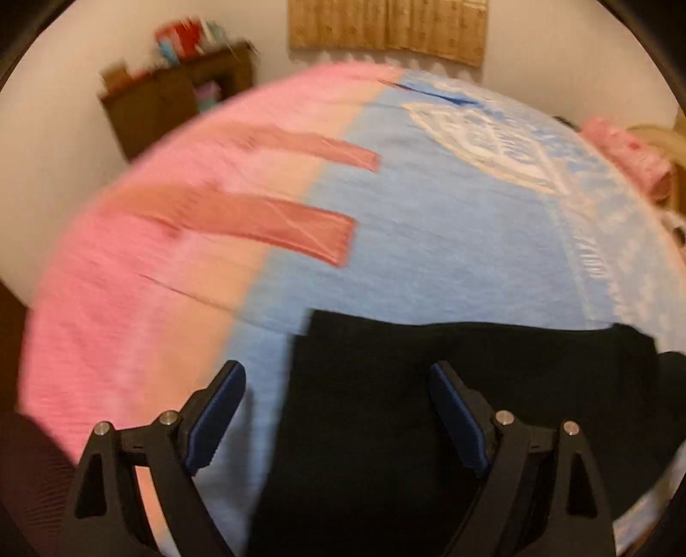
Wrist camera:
* **the blanket @ (429, 239) z distance from camera:** 17.2cm
* **est. distance the blanket @ (429, 239) to point (473, 421):** 13.2cm
* **sensor-to-point (378, 71) distance:** 64.6cm
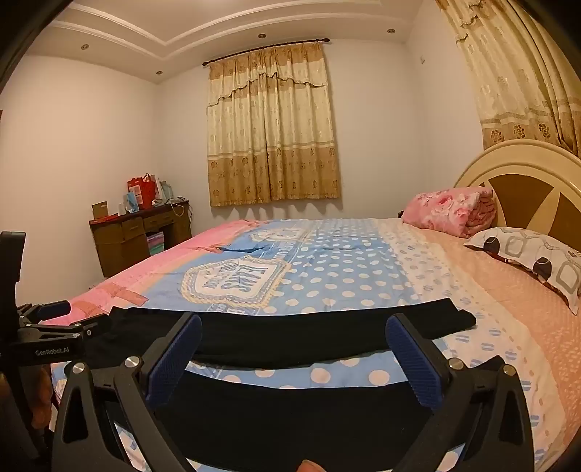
* **the black pants @ (290, 338) z distance from camera:** 38.7cm
* **est. distance the bed @ (363, 268) to the black pants @ (290, 338):** 37.6cm
* **sensor-to-bed @ (363, 268) distance:** 67.2cm
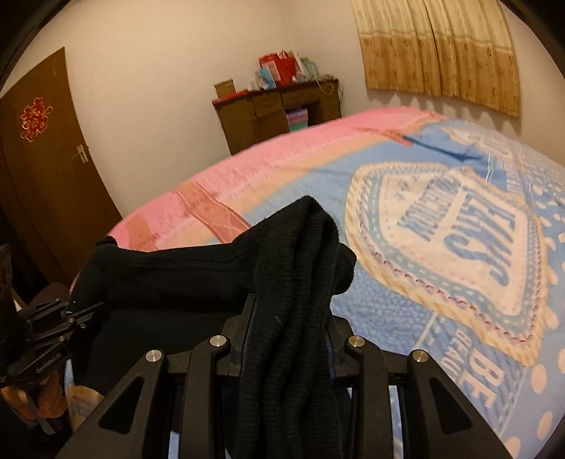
* **the pants @ (293, 282) z distance from camera:** 9.2cm
* **est. distance point (170, 298) to the pants @ (293, 282):** 9.8cm
* **sensor-to-point (363, 298) distance:** 17.3cm
